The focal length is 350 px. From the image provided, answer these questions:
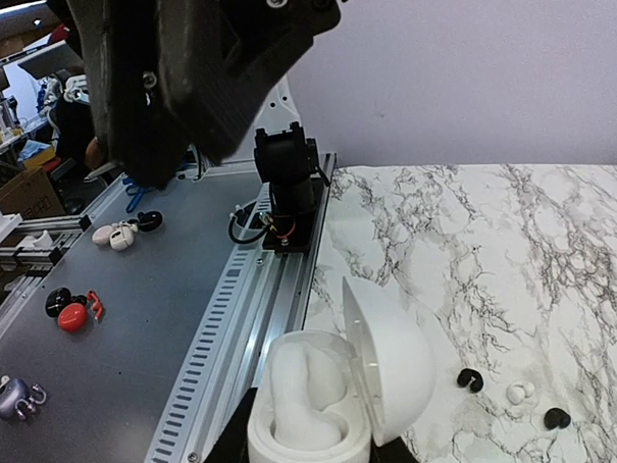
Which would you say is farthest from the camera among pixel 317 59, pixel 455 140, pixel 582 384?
pixel 455 140

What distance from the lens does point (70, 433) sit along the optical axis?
28.5 centimetres

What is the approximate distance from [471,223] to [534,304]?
0.550ft

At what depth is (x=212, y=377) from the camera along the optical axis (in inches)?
13.47

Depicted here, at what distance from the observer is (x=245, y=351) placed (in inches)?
14.46

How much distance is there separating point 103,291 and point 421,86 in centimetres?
66.4

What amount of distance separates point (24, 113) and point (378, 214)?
3.357 m

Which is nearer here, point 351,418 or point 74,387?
point 351,418

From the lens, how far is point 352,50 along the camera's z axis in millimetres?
596

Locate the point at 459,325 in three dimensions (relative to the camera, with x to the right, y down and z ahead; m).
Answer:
(0.163, 0.102, 0.348)

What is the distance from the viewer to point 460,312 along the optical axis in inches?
14.25

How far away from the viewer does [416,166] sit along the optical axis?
2.114 ft

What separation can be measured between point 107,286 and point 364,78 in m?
0.583

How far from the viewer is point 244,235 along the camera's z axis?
1.788 feet

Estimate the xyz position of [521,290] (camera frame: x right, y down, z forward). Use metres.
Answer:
(0.256, 0.071, 0.367)

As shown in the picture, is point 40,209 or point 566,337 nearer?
point 566,337

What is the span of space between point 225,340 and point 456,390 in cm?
25.3

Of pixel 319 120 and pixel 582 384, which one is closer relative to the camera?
pixel 582 384

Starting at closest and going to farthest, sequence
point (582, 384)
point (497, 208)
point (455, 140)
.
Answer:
1. point (582, 384)
2. point (497, 208)
3. point (455, 140)

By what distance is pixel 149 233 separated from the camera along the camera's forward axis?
0.590 meters

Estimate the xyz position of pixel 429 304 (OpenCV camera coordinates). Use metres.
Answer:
(0.138, 0.083, 0.379)

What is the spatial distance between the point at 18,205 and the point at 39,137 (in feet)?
3.567

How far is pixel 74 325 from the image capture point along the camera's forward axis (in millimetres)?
407
